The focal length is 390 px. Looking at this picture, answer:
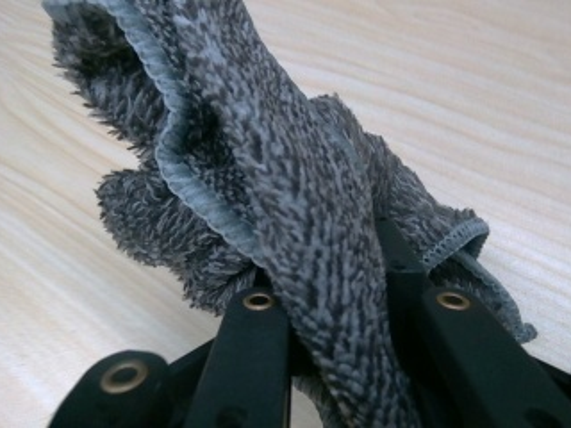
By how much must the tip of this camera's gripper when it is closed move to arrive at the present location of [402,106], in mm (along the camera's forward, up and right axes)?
(83, 62, 47)

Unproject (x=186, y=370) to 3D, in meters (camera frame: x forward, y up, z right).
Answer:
(0.066, -0.026, -0.017)

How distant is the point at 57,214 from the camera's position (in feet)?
0.622

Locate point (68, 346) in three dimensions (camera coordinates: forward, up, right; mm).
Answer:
(157, -53, -86)

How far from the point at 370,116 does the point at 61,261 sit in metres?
0.160

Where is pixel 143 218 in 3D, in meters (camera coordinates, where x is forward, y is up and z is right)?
(0.102, -0.001, -0.037)

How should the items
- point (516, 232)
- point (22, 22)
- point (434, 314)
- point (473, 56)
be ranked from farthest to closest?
point (22, 22), point (473, 56), point (516, 232), point (434, 314)

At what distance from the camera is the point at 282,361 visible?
0.189 feet

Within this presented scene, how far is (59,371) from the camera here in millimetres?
152

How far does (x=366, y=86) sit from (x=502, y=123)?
0.070m

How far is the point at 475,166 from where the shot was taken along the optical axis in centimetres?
17.3

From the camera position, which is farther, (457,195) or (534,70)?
(534,70)

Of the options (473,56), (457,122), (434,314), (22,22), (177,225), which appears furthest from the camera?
(22,22)

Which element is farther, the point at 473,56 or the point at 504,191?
the point at 473,56

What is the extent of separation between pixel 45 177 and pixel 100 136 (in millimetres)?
34

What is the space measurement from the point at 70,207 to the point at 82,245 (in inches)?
0.94

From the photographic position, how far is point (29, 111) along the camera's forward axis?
228mm

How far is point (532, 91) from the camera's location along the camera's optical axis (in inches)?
7.47

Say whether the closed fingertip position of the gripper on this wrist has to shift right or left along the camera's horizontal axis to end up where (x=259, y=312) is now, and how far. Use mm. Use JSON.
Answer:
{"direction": "left", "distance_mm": 17}

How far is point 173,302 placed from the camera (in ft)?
0.526

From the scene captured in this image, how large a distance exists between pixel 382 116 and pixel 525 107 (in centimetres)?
7.0

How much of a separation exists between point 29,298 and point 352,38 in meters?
0.212

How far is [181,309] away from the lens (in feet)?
0.520

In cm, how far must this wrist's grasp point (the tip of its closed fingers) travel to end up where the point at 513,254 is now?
8.8

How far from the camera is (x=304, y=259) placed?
0.070 m

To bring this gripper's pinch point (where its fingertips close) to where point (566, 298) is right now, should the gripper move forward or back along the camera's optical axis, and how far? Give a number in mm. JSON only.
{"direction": "forward", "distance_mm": 29}

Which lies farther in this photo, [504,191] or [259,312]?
[504,191]
